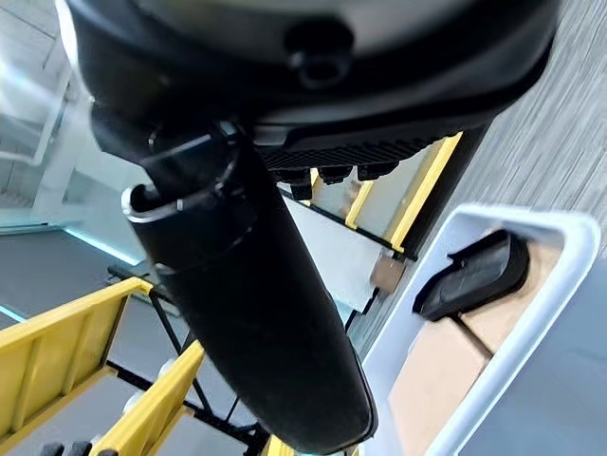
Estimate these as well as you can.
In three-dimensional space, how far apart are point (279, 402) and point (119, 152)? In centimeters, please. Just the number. 6.8
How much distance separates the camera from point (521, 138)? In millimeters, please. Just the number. 1354
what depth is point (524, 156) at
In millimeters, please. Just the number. 1258
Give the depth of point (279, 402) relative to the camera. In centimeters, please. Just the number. 7.3
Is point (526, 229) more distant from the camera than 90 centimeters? No.
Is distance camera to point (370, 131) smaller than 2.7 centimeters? No.
